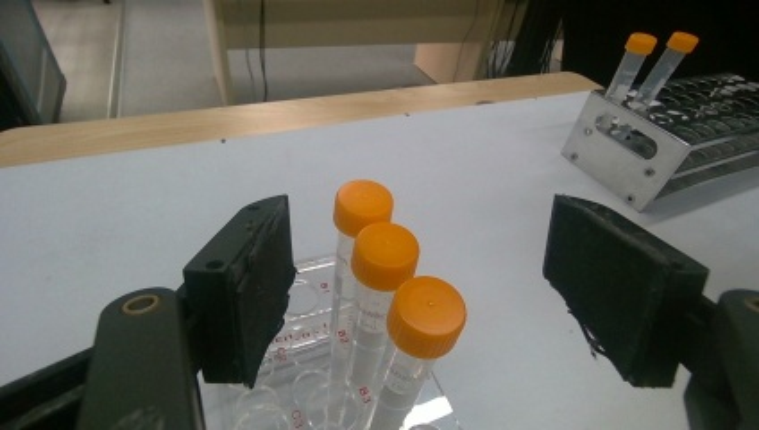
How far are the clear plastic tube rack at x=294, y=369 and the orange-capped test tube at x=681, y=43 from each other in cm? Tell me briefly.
41.7 centimetres or so.

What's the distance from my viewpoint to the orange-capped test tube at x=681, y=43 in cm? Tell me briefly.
I'd estimate 34.5 centimetres.

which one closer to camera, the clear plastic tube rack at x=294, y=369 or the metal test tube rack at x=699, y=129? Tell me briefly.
Closer: the clear plastic tube rack

